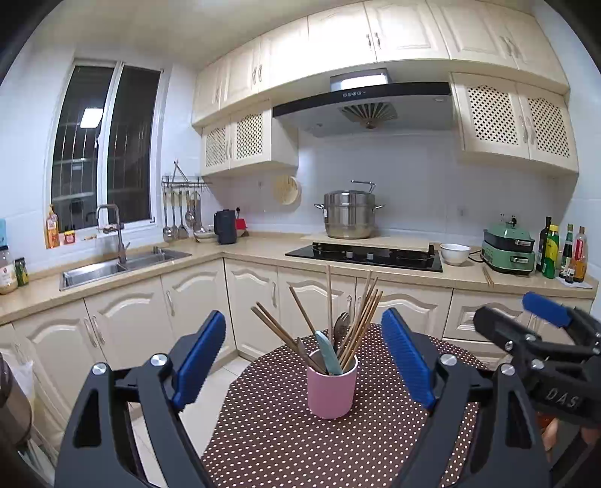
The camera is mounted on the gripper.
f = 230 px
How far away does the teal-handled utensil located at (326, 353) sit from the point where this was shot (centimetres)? around 29.8 centimeters
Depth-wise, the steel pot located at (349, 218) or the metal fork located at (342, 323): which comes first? the metal fork
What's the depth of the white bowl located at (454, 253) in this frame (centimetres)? around 83.4 centimeters
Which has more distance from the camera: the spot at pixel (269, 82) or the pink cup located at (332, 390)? the spot at pixel (269, 82)
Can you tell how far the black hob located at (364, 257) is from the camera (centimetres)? around 100.5 centimeters
